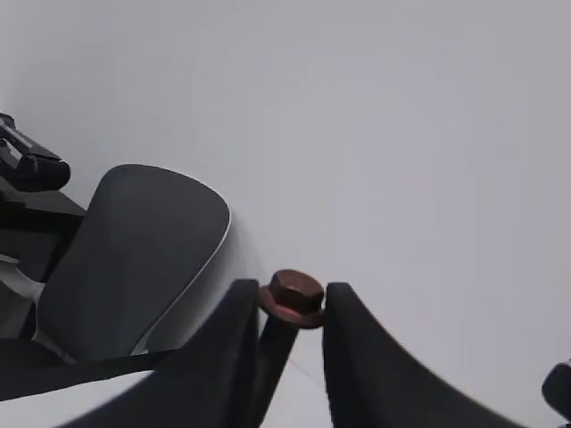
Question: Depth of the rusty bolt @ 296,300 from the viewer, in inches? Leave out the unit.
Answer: 4.4

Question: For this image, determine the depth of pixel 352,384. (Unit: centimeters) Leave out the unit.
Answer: 7.9

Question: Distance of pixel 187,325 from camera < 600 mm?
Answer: no

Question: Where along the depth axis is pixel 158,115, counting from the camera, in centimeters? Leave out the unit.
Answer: 124.9

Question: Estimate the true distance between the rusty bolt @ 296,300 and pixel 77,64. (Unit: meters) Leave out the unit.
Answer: 1.655

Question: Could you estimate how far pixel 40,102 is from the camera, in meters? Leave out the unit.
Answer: 1.637

